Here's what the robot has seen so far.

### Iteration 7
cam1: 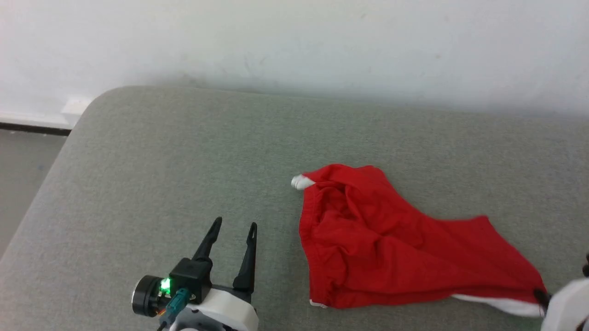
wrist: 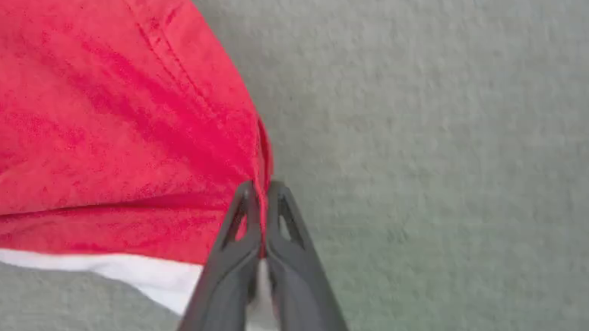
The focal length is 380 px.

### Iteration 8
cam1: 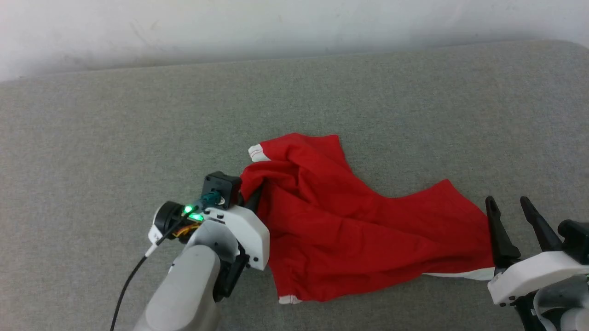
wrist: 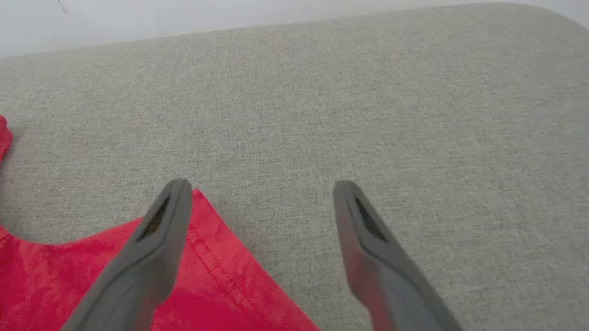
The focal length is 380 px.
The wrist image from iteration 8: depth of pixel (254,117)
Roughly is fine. 25 centimeters
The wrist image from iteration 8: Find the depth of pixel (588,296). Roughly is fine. 18 centimeters
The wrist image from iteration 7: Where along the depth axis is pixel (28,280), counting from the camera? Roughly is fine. 13 centimeters
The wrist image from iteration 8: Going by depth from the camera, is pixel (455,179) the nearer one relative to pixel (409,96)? Yes
